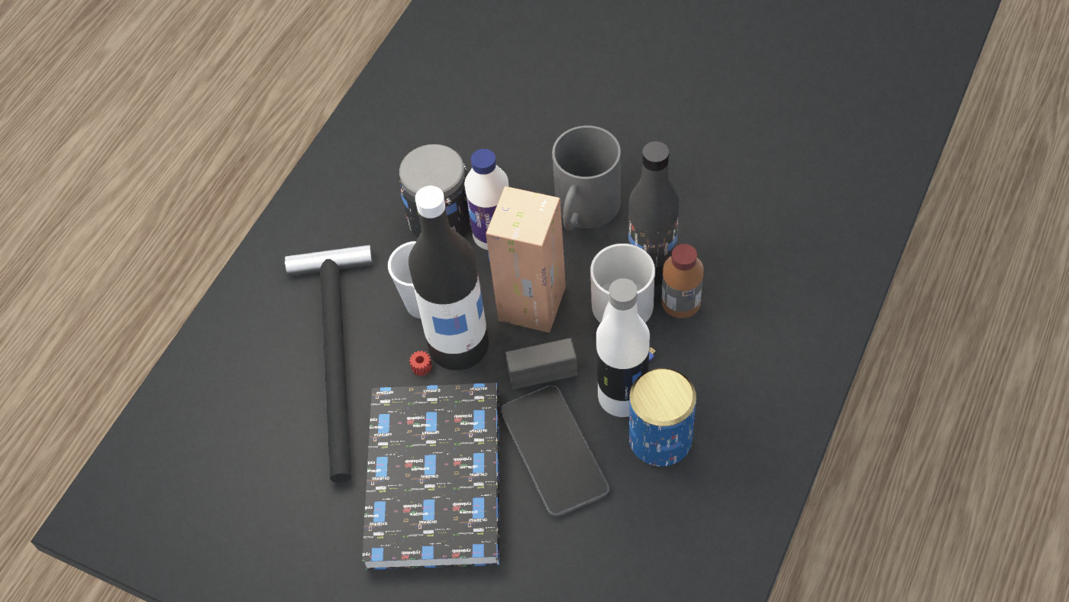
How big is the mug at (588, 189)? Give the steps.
Actual size ≈ 13.1 cm
Endpoints: (584, 126), (591, 227)
Apparent size = sqrt((591 - 584)^2 + (227 - 126)^2) = 101 px
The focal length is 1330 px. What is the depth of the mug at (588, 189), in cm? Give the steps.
Distance from the camera = focal length * actual size / apparent size = 1330 * 13.1 / 101 = 172.5 cm
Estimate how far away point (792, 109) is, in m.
1.84
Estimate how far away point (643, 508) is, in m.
1.53
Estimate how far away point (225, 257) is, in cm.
249.9
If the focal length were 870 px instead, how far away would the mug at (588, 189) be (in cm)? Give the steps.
Distance from the camera = focal length * actual size / apparent size = 870 * 13.1 / 101 = 112.8 cm
